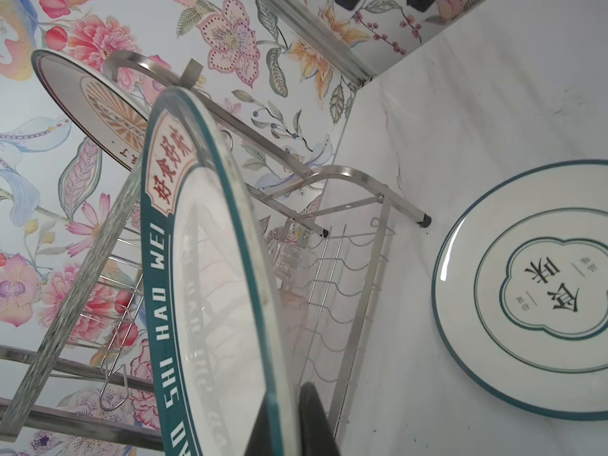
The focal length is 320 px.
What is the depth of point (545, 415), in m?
0.24
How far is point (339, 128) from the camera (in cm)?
80.1
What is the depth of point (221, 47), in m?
0.68
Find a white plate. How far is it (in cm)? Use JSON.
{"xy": [588, 286], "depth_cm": 25.0}
